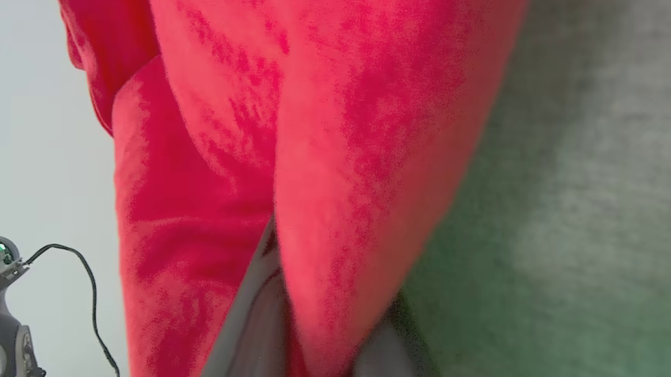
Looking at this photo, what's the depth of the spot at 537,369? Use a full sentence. Judging by eye, the spot at 537,369 is 0.089 m from the camera.
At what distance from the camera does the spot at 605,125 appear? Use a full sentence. The estimated depth of the spot at 605,125 from the camera is 0.065 m.
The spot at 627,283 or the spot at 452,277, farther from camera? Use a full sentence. In terms of distance to the camera, between the spot at 627,283 and the spot at 452,277 the larger belongs to the spot at 452,277.
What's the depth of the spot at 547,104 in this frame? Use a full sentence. The camera is separated from the spot at 547,104 by 0.071 m.
